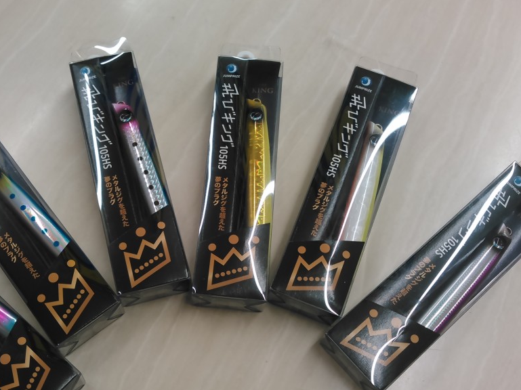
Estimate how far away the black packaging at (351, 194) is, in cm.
38.7
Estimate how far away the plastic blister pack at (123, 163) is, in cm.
39.1
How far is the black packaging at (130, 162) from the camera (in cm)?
39.1
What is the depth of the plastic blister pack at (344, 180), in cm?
38.7
